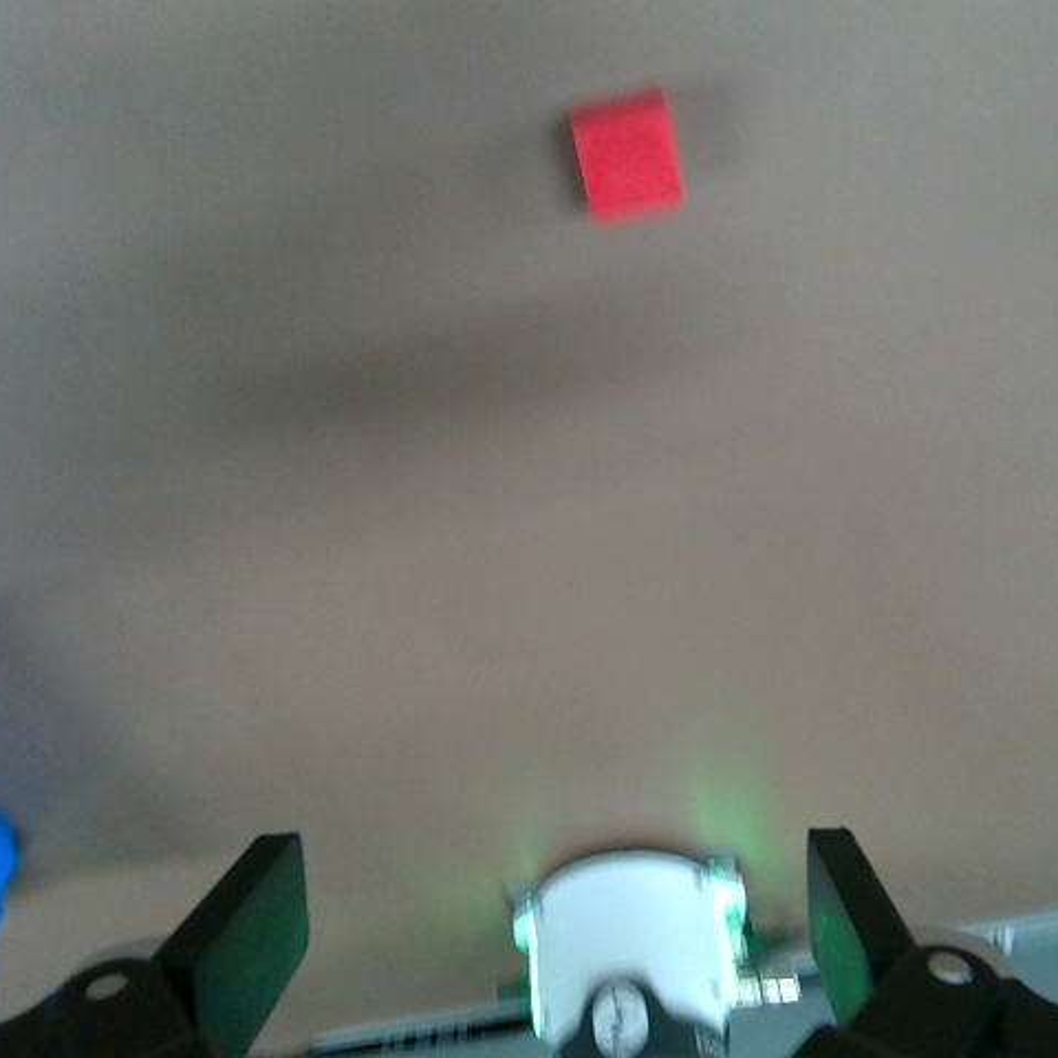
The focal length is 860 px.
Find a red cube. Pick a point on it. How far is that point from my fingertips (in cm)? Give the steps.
Where the fingertips would meet: pixel (557, 843), depth ≈ 16.4 cm
Red cube: pixel (624, 137), depth ≈ 30.7 cm
Forward = object depth - fingertip depth = 30.7 - 16.4 = 14.3 cm
Right of the fingertips ≈ 1.5 cm
Down from the fingertips ≈ -20.3 cm
Straight-line distance = sqrt(forward^2 + right^2 + down^2) = sqrt(14.3^2 + 1.5^2 + (-20.3)^2) = 24.9 cm
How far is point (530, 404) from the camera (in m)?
0.406
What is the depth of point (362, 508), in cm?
43.8
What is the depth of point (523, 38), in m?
0.311
